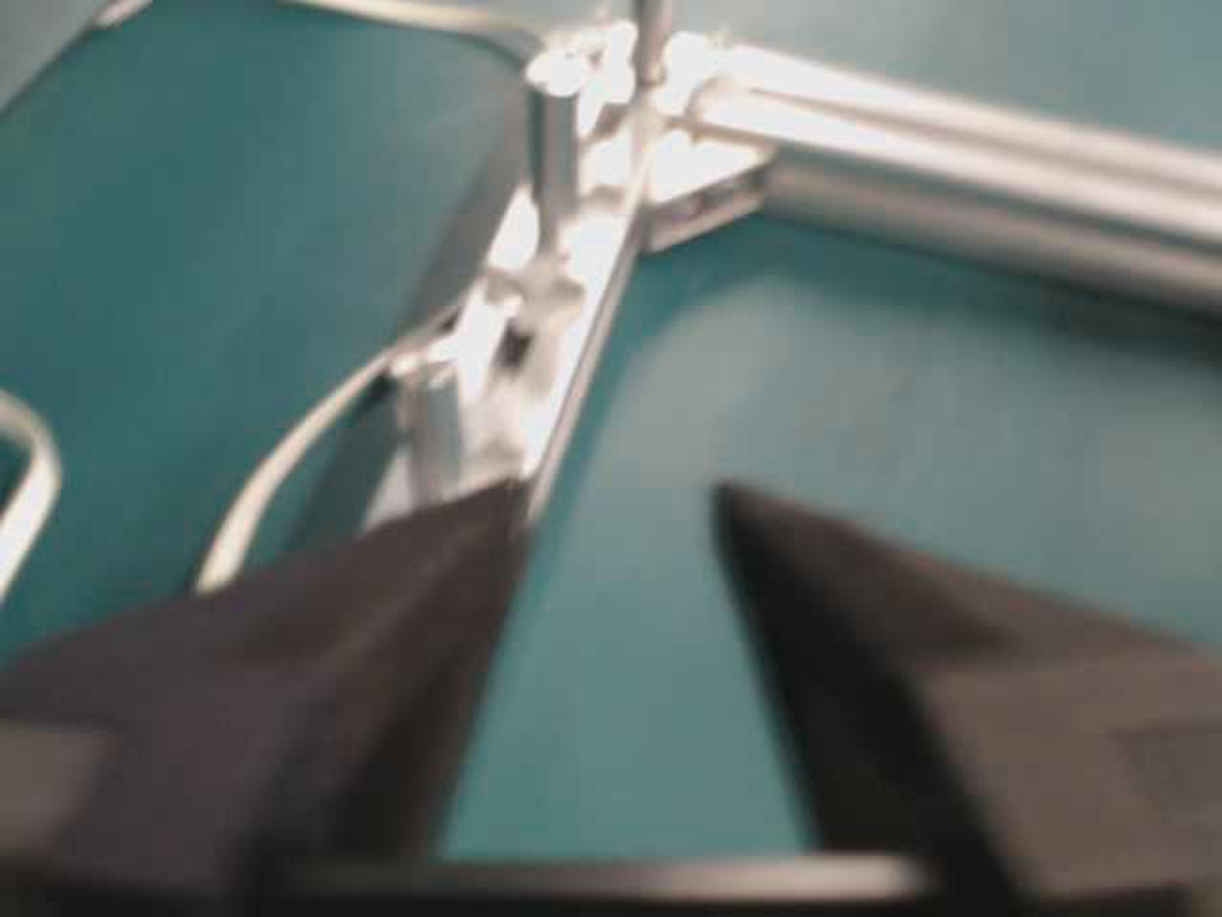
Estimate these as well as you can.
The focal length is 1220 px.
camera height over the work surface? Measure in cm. It's 25.0 cm up.
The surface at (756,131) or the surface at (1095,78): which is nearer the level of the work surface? The surface at (1095,78) is lower.
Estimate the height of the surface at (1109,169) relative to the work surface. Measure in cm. It's 3.0 cm up.
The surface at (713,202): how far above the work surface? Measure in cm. It's 1.5 cm up.
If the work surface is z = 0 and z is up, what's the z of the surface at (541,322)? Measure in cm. It's 3.1 cm up.
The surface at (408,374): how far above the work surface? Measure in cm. It's 8.0 cm up.
